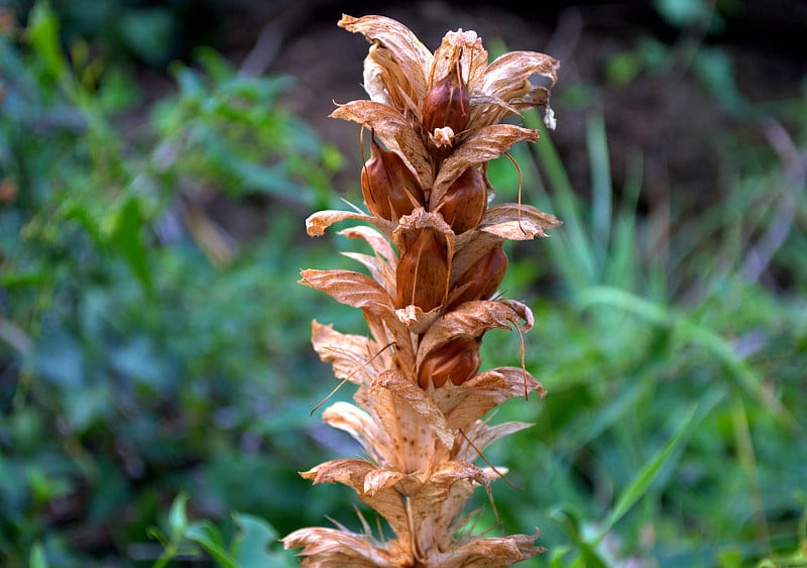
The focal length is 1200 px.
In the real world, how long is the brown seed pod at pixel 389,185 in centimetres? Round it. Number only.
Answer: 2
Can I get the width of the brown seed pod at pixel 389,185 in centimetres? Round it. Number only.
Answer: 1
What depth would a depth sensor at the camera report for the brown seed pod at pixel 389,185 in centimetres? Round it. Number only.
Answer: 25
